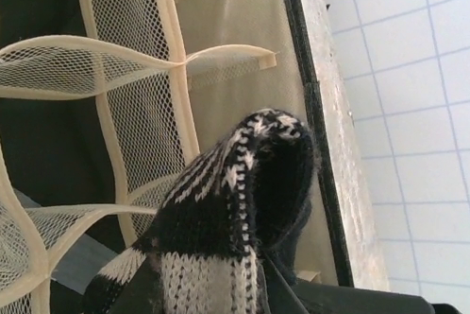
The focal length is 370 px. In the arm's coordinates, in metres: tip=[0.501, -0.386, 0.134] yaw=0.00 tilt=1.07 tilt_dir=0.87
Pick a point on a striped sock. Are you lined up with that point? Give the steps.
Striped sock: pixel (230, 207)
Where the gripper would land if it went straight down: (206, 260)
Error right in the image ≈ -0.022 m, ignoring height (the point only appears right of the landing spot because of the viewpoint)
Error up in the image ≈ 0.012 m
Image right, in the arm's axes = (cos(yaw), sin(yaw)) = (cos(0.00), sin(0.00)) = (1.000, 0.000)
Image up, in the arm's axes = (-sin(yaw), cos(yaw)) = (0.000, 1.000)
Move = error right × image right + error up × image up = -0.022 × (1.000, 0.000) + 0.012 × (0.000, 1.000) = (-0.022, 0.012) m
New position = tip + move = (0.501, -0.386) + (-0.022, 0.012) = (0.479, -0.374) m
Length of the move = √((-0.022)² + 0.012²) = 0.025 m
Lined up (within 0.02 m)? 0.025 ≥ 0.02, so no
